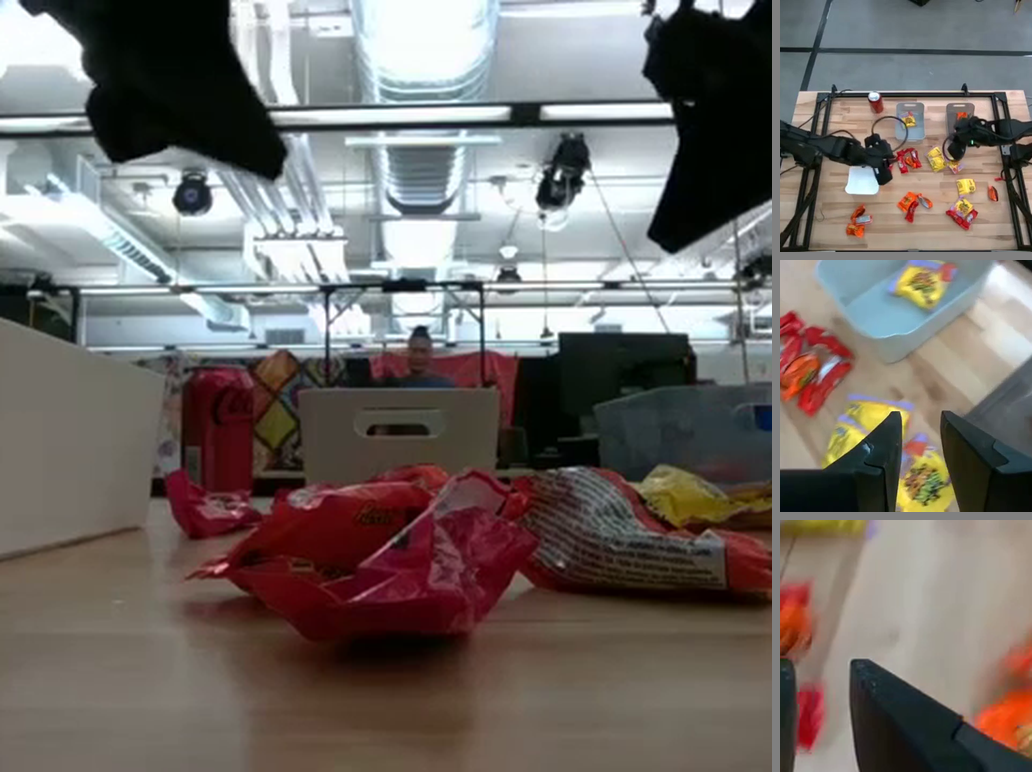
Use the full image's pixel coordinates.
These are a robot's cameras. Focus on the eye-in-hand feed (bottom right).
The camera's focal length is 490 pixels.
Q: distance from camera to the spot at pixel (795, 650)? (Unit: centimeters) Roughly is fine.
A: 27 centimeters
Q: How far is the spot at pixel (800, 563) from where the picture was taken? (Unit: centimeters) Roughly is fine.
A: 31 centimeters
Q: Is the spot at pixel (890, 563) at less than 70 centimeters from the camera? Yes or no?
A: yes
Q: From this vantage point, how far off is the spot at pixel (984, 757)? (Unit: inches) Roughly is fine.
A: 3 inches
